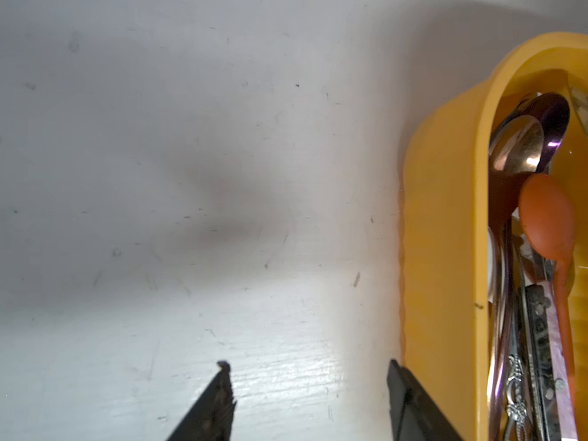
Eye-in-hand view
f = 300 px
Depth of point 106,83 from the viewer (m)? Approximately 0.130 metres.
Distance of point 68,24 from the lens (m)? About 0.126 metres.
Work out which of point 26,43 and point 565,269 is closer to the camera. Should be point 26,43.
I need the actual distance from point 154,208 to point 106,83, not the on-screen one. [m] I get 0.053 metres.
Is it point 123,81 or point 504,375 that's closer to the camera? It's point 123,81.
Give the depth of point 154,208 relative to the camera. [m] 0.137 metres, roughly.
